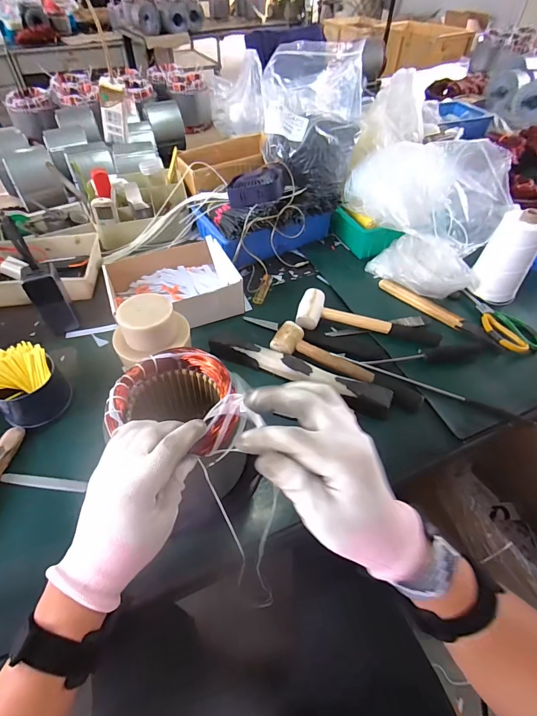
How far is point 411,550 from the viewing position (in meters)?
0.26

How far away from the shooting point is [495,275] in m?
0.74

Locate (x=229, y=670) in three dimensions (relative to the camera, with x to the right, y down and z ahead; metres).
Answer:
(-0.066, 0.518, 0.604)

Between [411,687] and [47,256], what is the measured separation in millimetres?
1016

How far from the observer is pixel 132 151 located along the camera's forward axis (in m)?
0.94

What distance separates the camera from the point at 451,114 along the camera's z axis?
57.63 inches

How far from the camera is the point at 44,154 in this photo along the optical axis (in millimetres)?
934

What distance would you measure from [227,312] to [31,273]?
34.8 cm

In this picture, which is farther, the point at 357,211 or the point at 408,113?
the point at 408,113

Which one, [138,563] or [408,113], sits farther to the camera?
[408,113]

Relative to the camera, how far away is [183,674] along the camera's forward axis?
1.931ft

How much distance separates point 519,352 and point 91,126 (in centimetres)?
132.5

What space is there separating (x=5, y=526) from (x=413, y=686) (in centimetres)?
58.6

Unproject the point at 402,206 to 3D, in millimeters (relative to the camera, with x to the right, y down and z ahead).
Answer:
(265, -300, 719)

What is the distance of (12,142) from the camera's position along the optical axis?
0.97 m

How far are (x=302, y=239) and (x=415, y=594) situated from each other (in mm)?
762

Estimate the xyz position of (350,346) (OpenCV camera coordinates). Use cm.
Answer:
(15.2, -2.3, 67.6)

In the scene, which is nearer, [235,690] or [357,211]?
[235,690]

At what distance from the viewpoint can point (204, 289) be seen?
0.74 meters

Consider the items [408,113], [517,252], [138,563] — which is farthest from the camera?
[408,113]

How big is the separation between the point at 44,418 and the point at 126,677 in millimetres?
423

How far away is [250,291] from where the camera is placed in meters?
0.78

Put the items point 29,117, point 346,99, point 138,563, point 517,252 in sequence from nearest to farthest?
point 138,563, point 517,252, point 346,99, point 29,117
